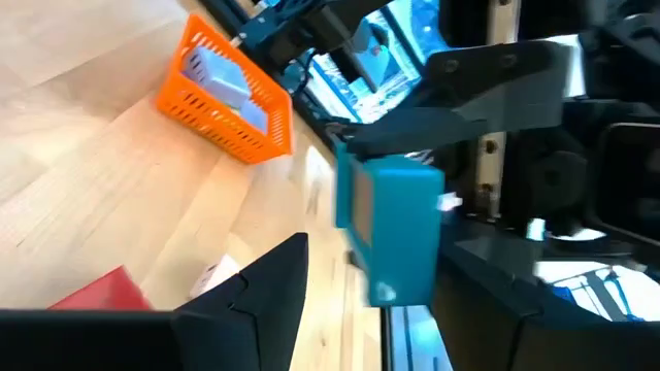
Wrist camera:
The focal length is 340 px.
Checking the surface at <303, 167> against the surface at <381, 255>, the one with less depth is the surface at <381, 255>.
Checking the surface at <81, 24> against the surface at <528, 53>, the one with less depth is the surface at <528, 53>.
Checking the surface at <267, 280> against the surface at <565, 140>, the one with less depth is the surface at <267, 280>.
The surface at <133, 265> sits 24.8 centimeters from the camera.
